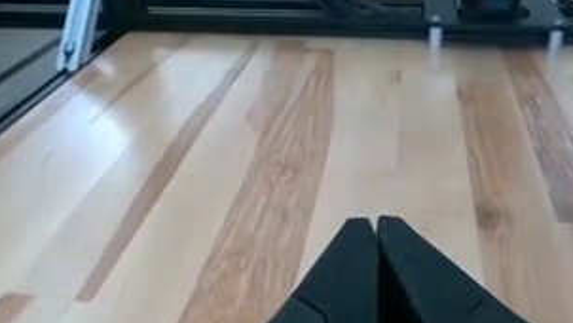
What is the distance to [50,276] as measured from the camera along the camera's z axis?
303 mm

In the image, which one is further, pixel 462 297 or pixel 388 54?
pixel 388 54

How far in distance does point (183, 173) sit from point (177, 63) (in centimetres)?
19.3

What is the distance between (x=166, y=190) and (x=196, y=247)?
61 mm

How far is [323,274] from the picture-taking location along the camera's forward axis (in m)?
0.080

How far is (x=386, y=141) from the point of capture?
410 mm

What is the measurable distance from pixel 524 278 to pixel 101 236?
215 millimetres

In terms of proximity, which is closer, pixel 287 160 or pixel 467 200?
pixel 467 200

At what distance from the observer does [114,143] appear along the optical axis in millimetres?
422

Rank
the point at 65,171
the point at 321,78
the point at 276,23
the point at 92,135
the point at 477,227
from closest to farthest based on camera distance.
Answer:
the point at 477,227
the point at 65,171
the point at 92,135
the point at 321,78
the point at 276,23

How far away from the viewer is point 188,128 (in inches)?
17.22

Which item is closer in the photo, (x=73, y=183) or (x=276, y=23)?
(x=73, y=183)

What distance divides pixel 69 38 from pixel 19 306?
330 millimetres

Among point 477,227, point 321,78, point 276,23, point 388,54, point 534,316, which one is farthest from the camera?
point 276,23

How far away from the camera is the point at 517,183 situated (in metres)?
0.360

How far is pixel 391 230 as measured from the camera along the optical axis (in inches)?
3.84

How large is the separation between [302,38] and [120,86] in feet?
0.607

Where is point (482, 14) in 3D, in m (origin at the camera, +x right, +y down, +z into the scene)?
(0.183, -0.137, 0.562)

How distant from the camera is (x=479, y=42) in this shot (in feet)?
1.856

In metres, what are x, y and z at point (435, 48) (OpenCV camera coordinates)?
(0.137, -0.104, 0.557)

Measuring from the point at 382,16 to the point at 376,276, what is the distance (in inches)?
20.74

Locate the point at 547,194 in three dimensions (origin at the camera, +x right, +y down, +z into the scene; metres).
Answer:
(0.149, 0.019, 0.347)

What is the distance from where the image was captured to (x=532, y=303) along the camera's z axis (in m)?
0.273
